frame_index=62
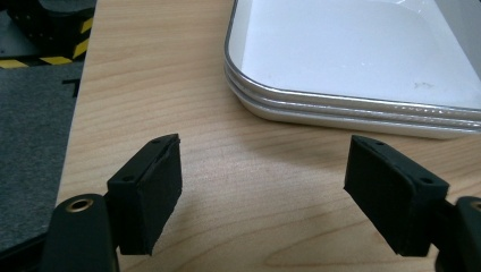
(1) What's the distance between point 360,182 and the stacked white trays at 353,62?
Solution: 0.098 m
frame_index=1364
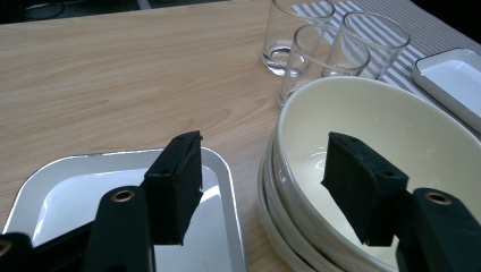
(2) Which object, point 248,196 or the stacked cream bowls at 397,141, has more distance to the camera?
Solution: point 248,196
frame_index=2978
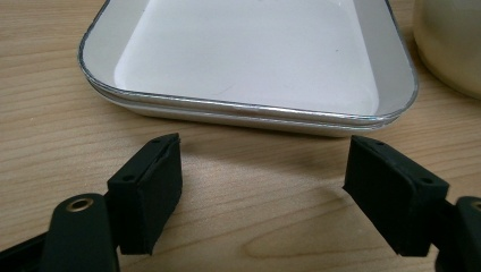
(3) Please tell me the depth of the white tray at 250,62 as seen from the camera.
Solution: 0.136 m
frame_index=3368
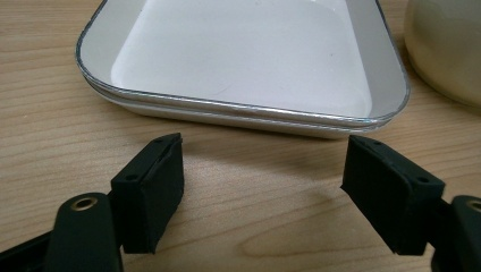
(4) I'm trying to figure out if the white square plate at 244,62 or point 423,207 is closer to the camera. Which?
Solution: point 423,207
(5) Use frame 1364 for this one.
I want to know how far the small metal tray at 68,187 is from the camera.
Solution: 0.196 m
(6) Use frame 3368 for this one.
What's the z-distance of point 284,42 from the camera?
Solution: 0.151 m
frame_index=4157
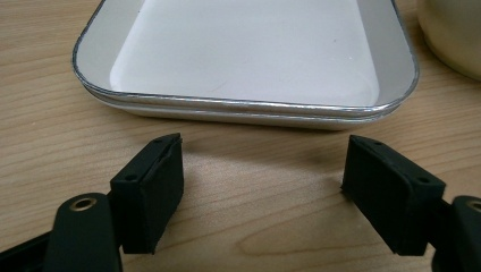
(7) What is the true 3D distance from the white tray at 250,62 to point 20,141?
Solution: 0.118 m
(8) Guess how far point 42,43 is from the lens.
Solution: 0.148 m
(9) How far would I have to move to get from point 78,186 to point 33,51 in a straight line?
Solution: 0.098 m
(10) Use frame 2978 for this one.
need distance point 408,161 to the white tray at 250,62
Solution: 0.092 m
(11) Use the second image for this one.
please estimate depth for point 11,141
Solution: 0.220 m
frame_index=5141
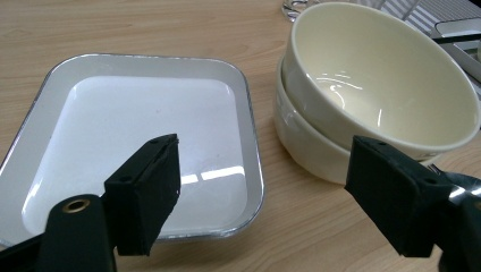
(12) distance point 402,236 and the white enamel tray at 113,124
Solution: 0.190 m
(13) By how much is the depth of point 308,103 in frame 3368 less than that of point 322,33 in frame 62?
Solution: 0.042 m
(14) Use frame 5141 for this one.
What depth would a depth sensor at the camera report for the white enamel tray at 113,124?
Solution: 0.188 m
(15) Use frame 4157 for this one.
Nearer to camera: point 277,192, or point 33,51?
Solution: point 277,192
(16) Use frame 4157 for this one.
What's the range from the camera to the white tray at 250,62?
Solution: 0.133 m
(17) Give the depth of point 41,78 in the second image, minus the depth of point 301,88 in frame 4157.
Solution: 0.145 m
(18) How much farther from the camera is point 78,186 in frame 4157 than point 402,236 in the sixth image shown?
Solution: 0.039 m
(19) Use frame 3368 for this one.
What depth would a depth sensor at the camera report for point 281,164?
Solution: 0.115 m
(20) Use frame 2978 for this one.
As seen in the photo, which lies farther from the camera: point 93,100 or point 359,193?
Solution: point 93,100
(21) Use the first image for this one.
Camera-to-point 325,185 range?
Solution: 0.120 m
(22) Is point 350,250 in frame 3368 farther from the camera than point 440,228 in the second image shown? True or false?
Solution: true
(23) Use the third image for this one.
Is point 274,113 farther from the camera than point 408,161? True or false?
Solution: true
